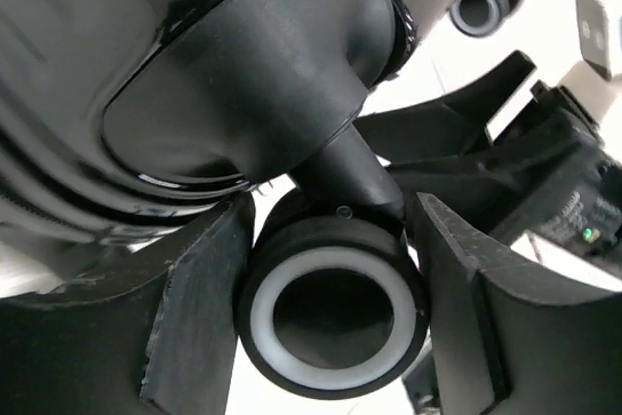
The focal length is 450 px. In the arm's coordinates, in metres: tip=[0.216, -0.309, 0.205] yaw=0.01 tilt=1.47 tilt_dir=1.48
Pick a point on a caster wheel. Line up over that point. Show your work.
Caster wheel: pixel (332, 309)
Where the gripper would land: (336, 201)
Offset right in the image ≈ -0.010 m
Offset up in the image ≈ -0.038 m
Image right, in the arm's axes = (cos(yaw), sin(yaw)) = (cos(0.01), sin(0.01)) = (1.000, 0.010)
Image up, in the arm's axes = (-sin(yaw), cos(yaw)) = (-0.010, 1.000)
Move = offset right × image right + offset up × image up = -0.010 × (1.000, 0.010) + (-0.038) × (-0.010, 1.000) = (-0.010, -0.038) m
New position = tip + move = (0.216, -0.309) + (-0.010, -0.038) = (0.206, -0.347) m
Distance to move = √((-0.010)² + (-0.038)²) = 0.039 m
Lined up before moving (within 0.02 m)? 0.039 ≥ 0.02, so no
